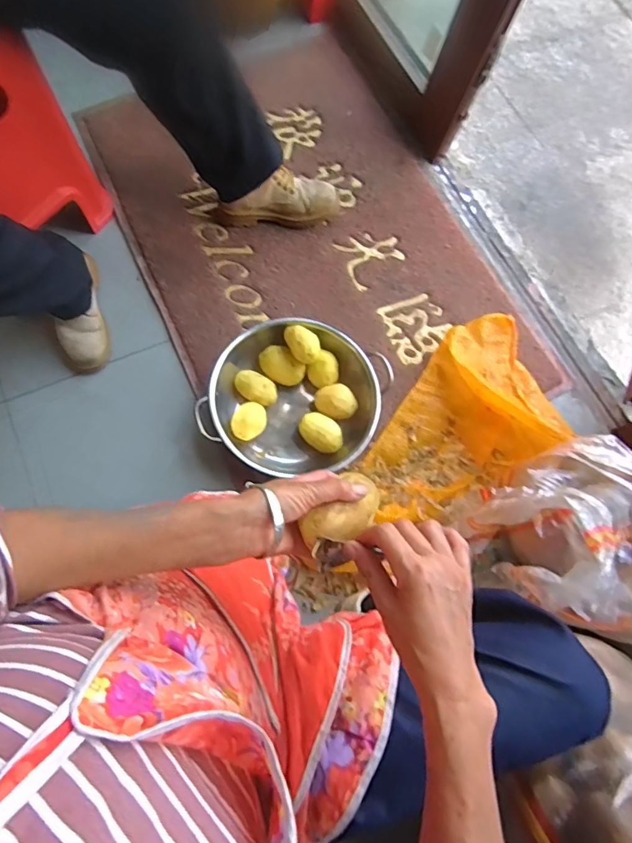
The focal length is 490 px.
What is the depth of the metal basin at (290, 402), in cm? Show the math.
Edges: (195, 402), (382, 402)
Actual size ≈ 37.2 cm
Size in pixels = 382 − 195 = 187 px
Distance from the camera = focal length × actual size / size in pixels = 490 × 37.2 / 187 = 97.5 cm
